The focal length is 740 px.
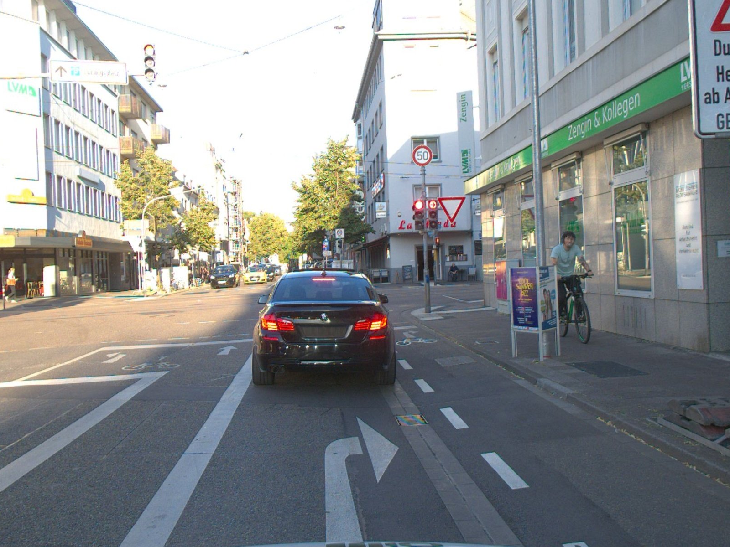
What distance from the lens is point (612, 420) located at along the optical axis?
679 centimetres

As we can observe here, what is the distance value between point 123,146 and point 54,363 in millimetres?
46789

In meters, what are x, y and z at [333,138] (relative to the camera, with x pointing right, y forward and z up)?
(-2.29, 53.20, 9.30)

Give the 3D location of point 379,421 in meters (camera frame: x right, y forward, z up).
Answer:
(0.15, 7.50, -1.43)

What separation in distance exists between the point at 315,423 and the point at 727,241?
623 cm

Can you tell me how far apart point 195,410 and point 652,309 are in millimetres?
7368

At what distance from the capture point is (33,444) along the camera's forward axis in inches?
256

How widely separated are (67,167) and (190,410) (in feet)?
129

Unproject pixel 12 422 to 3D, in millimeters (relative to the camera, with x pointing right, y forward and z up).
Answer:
(-3614, 7461, -1454)

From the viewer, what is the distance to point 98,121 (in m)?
50.3

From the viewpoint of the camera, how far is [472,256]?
50.8 meters

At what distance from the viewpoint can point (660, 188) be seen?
36.9 ft

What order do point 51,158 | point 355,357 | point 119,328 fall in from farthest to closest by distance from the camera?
point 51,158 → point 119,328 → point 355,357

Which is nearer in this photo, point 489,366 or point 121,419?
point 121,419

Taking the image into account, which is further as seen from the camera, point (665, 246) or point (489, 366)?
point (665, 246)

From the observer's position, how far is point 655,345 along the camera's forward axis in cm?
1110

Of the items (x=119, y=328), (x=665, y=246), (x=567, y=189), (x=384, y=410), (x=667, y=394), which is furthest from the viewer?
(x=119, y=328)

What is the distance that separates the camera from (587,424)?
6.68 meters

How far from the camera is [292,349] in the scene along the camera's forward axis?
8.75 metres

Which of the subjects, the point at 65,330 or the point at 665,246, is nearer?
the point at 665,246

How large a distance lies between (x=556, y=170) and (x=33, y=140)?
31.6 m

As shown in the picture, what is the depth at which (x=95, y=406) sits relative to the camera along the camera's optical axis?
27.4 feet

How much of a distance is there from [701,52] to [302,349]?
5236 mm
